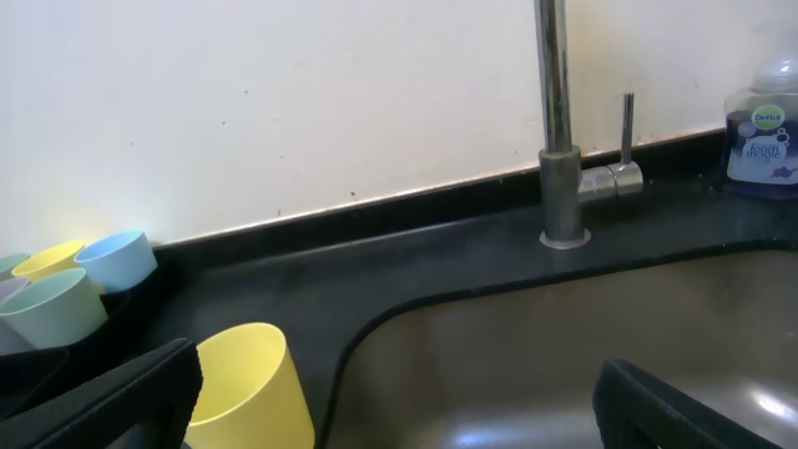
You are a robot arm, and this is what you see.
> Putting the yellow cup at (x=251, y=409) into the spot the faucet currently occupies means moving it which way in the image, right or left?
right
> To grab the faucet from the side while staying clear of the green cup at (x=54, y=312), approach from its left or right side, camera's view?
right
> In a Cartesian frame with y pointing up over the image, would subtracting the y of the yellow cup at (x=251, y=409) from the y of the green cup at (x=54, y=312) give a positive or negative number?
positive
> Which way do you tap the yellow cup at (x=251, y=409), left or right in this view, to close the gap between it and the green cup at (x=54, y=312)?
left
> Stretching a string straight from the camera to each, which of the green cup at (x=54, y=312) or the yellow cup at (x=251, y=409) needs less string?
the yellow cup
